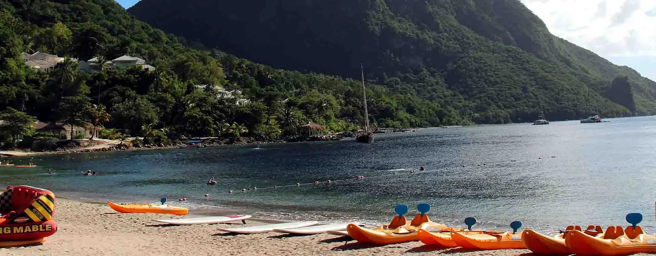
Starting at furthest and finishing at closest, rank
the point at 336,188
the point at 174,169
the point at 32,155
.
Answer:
1. the point at 32,155
2. the point at 174,169
3. the point at 336,188

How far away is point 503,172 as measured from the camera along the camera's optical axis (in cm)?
4659

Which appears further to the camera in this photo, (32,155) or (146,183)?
(32,155)

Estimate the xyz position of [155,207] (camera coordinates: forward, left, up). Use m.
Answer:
(25.50, 8.27, -3.81)

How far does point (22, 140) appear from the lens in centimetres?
7712

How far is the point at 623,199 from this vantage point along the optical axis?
30141 millimetres

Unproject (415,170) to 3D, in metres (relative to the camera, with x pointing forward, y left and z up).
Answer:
(49.56, -8.14, -3.93)

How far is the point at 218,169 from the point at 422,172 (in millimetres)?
19772

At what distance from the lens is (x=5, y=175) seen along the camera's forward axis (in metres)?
45.9

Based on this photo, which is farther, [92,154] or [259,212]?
[92,154]

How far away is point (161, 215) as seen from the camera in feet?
80.5

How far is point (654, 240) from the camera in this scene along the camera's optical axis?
50.4 feet

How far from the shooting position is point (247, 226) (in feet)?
68.5

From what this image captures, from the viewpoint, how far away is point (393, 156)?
6712 centimetres

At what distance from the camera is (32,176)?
147 ft

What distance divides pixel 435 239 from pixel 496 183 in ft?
79.8

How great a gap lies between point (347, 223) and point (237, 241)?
18.4 ft

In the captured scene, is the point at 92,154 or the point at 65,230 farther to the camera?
the point at 92,154

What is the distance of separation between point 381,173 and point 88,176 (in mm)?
25558

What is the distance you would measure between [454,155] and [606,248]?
52.3 m

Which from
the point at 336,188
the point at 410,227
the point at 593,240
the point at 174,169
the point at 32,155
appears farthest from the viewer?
the point at 32,155

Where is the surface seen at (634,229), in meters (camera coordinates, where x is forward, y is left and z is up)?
(15.73, -9.09, -3.00)

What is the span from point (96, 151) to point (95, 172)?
3243 cm
